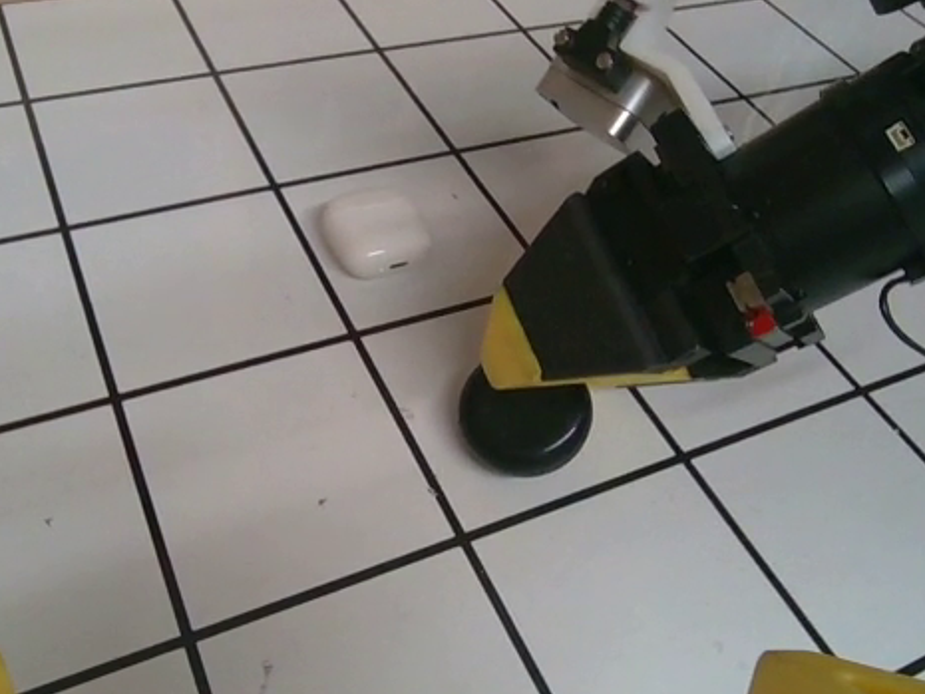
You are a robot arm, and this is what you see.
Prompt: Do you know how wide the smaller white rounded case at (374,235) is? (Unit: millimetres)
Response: approx. 45 millimeters

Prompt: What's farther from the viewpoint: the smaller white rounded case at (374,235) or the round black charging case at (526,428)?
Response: the smaller white rounded case

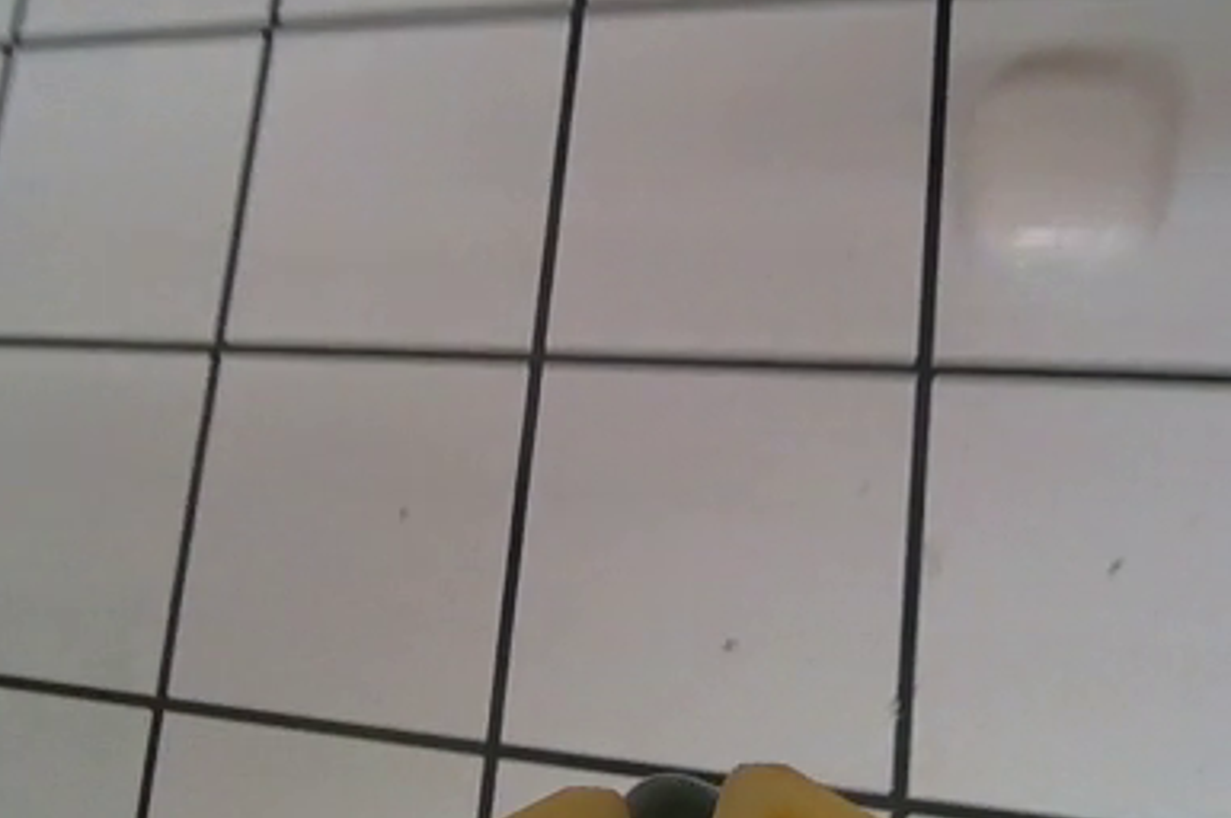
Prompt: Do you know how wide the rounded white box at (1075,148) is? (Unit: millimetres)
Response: approx. 48 millimeters

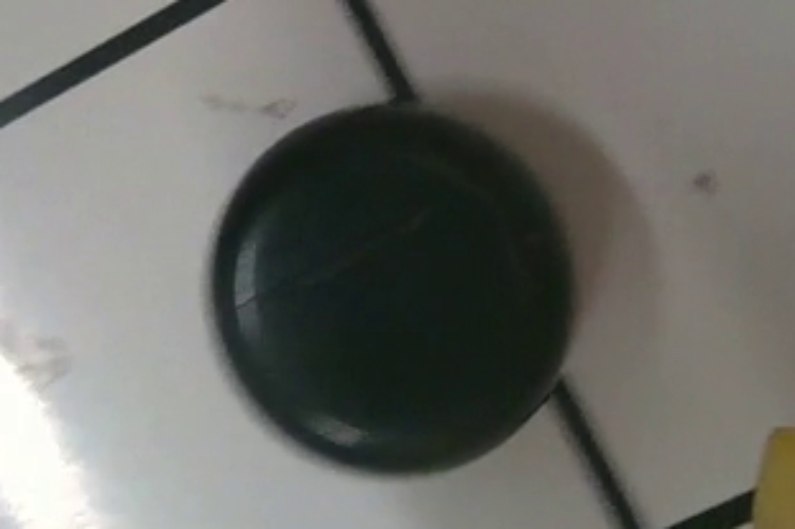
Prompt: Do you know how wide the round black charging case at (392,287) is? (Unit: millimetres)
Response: approx. 47 millimeters

